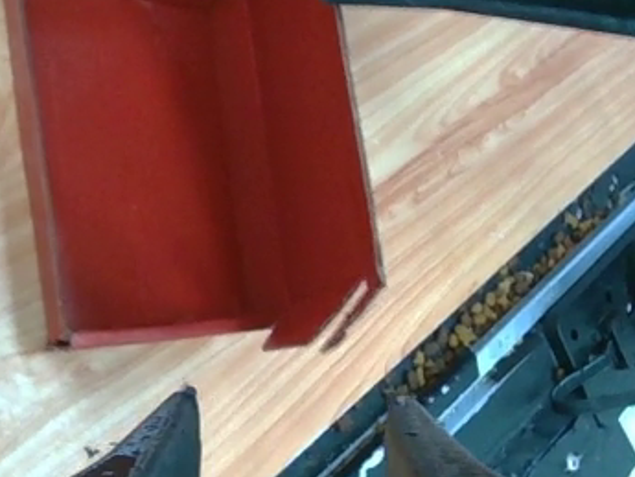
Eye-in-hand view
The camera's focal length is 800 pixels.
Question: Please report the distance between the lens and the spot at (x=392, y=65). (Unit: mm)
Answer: ~376 millimetres

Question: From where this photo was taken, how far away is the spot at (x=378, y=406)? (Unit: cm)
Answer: ~33.5 centimetres

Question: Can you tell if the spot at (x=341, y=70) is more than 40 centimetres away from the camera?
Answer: No

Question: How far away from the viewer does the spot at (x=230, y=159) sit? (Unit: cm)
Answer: ~30.5 centimetres

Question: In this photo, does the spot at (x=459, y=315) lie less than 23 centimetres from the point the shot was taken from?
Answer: No

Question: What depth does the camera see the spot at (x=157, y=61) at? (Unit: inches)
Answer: ~11.7 inches

